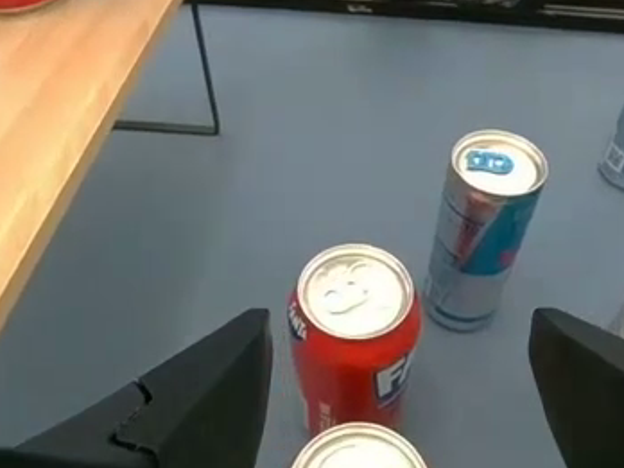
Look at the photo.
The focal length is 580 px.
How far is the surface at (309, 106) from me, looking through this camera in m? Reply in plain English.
Approximately 0.564 meters.
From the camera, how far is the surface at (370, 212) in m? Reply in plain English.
Its depth is about 0.469 meters.
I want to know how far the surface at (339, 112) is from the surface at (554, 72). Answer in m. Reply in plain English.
About 0.244 meters.
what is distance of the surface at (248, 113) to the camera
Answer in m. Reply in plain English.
Roughly 0.558 meters.
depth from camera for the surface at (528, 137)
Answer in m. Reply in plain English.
0.531 meters from the camera.
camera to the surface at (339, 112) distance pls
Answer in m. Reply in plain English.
It's 0.559 meters away.
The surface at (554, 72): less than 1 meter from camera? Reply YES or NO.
YES
